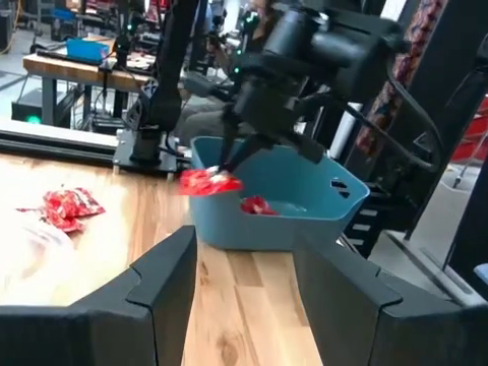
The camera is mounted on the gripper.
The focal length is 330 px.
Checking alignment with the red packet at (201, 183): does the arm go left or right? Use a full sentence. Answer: For alignment with the red packet at (201, 183), the direction of travel is left.
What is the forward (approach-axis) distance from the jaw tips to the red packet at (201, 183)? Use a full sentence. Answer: Moving straight along its axis, the tool tip reaches the level of the red packet at (201, 183) after 11 inches.
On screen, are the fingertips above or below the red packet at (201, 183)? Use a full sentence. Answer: In the image, the fingertips are below the red packet at (201, 183).
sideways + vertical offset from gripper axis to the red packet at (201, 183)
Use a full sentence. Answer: To center the red packet at (201, 183) on the tool axis, the gripper moves 1 inch to the left and 3 inches down.
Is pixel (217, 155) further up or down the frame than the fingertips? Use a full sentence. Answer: In the frame, pixel (217, 155) appears further up.
